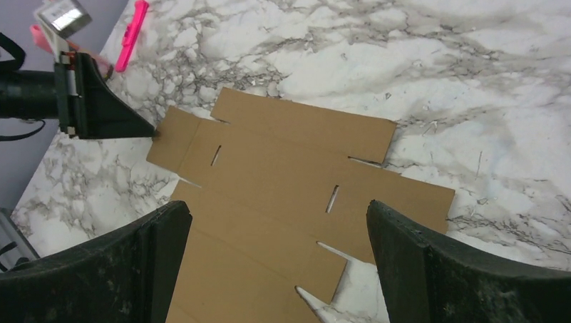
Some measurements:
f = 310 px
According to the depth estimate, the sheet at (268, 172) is 37 cm from the camera.
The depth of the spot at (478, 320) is 6 cm.
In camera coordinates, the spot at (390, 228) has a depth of 11 cm.
